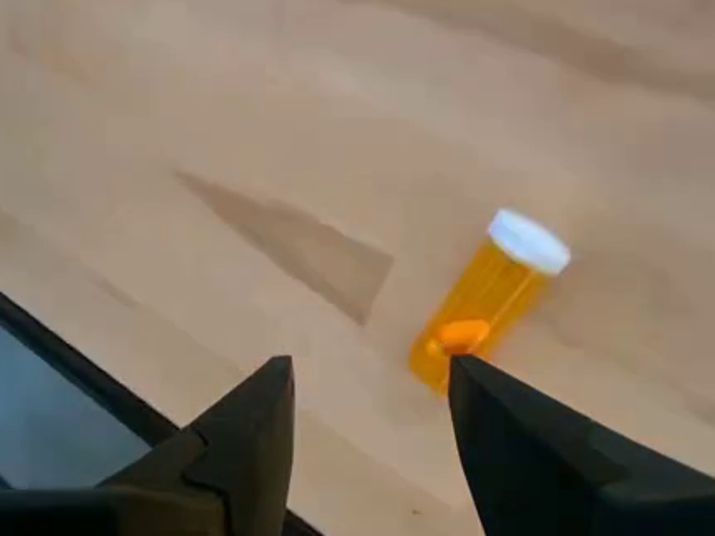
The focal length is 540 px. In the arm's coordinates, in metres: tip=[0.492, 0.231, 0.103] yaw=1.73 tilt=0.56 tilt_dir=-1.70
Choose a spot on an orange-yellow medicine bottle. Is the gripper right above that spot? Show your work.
Orange-yellow medicine bottle: at (523, 256)
Spot straight below the gripper: (485, 300)
Gap right in the image ≈ 0.012 m
Gap up in the image ≈ 0.015 m
Image right, in the arm's axes = (cos(yaw), sin(yaw)) = (cos(1.73), sin(1.73)) = (-0.159, 0.987)
Image up, in the arm's axes = (-sin(yaw), cos(yaw)) = (-0.987, -0.159)
Move = gap right × image right + gap up × image up = 0.012 × (-0.159, 0.987) + 0.015 × (-0.987, -0.159) = (-0.017, 0.009) m
New position = tip + move = (0.492, 0.231) + (-0.017, 0.009) = (0.475, 0.240) m
Length of the move = √((-0.017)² + 0.009²) = 0.019 m
Lined up (within 0.02 m)? 0.019 < 0.02, so yes
